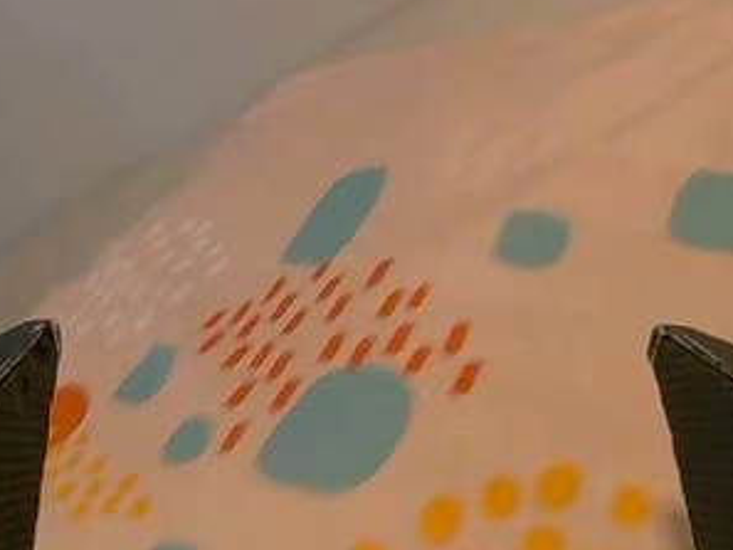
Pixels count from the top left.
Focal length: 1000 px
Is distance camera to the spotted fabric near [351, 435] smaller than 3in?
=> No
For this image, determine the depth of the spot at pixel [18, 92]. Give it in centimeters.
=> The camera is 84.4cm from the spot at pixel [18, 92].
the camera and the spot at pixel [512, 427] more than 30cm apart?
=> No
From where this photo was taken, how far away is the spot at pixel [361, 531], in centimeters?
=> Somewhere near 19.1cm.
